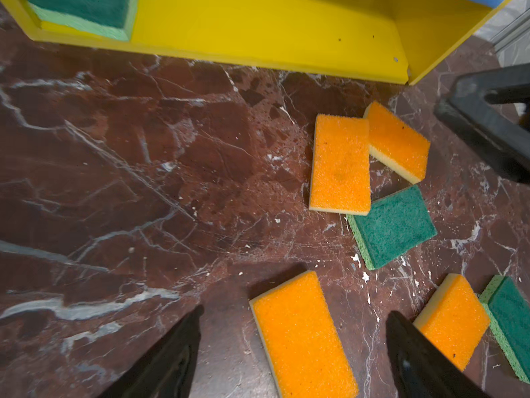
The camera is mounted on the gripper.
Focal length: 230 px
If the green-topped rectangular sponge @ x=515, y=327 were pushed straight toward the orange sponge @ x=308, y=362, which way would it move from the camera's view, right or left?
Left
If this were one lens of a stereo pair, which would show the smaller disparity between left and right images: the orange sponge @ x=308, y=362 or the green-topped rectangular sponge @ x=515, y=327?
The green-topped rectangular sponge
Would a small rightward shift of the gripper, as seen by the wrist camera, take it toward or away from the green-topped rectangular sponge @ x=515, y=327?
Toward
